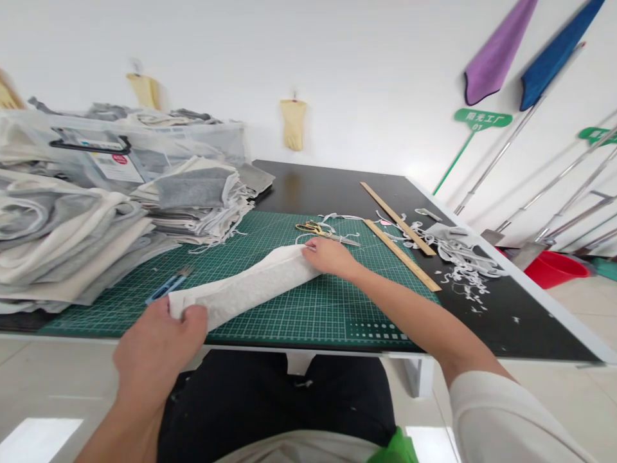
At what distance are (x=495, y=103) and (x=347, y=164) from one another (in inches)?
33.06

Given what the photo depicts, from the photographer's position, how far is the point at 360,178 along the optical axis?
1.172 meters

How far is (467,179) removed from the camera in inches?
46.79

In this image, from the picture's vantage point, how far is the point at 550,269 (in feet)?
4.349

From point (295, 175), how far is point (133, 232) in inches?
42.40

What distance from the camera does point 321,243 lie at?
14.00 inches

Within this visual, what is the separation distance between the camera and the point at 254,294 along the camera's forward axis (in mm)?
322

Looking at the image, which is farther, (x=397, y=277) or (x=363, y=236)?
(x=363, y=236)

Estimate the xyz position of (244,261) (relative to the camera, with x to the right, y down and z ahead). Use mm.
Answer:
(-137, 87, 458)

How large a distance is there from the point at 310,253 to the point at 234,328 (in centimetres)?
18.9

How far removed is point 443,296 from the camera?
0.380 metres

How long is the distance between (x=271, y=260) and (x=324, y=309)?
155mm

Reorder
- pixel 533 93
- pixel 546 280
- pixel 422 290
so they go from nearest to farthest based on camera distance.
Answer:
1. pixel 422 290
2. pixel 533 93
3. pixel 546 280

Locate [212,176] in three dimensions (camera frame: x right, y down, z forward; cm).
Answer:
(-21.9, -17.0, 48.8)

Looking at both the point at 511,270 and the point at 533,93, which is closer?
the point at 511,270

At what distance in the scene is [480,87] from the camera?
2.688 feet

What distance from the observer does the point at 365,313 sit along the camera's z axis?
0.340 meters

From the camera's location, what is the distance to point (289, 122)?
1080mm

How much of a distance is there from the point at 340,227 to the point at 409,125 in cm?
104.2

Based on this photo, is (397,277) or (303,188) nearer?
(397,277)

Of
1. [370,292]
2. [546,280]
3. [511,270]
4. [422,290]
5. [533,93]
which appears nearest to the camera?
[370,292]

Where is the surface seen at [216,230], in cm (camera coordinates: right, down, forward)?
(-22.7, -0.5, 52.9)

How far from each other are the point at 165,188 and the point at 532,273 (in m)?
2.311
